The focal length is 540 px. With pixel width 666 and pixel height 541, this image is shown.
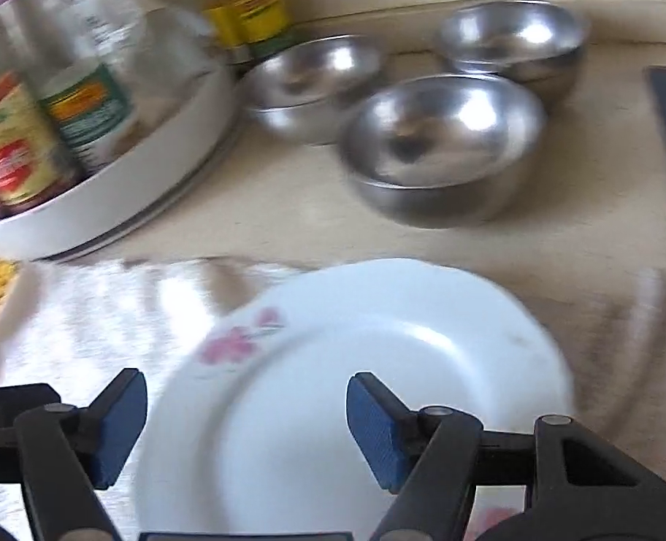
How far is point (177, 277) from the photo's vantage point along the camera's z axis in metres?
0.326

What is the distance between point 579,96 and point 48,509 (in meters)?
0.405

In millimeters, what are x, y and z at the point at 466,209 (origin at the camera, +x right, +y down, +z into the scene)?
(68, -30, 269)

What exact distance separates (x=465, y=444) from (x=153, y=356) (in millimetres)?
234

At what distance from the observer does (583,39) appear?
30.4cm

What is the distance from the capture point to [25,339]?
0.330 metres

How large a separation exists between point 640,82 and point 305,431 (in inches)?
13.63

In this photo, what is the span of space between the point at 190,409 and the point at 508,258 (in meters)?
0.177

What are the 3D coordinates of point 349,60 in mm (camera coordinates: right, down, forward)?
(16, -161, 400)

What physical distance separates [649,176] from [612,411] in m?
0.165

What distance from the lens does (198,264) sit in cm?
32.6

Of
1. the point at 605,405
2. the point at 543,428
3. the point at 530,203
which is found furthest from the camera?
the point at 530,203

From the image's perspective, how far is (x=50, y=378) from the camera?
0.296 m

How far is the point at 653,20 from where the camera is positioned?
36.9cm

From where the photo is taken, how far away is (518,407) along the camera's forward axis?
0.194 meters

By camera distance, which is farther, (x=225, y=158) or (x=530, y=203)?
(x=225, y=158)

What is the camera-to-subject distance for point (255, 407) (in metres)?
0.240

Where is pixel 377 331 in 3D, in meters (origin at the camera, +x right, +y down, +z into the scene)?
(0.020, 0.027, 0.245)

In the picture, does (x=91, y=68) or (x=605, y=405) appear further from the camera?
(x=91, y=68)

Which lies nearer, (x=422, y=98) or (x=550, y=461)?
(x=550, y=461)

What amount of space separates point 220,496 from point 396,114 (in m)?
0.236

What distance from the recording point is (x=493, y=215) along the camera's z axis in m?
0.281

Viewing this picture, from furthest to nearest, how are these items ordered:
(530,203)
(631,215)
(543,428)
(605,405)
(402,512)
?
(530,203) → (631,215) → (605,405) → (543,428) → (402,512)
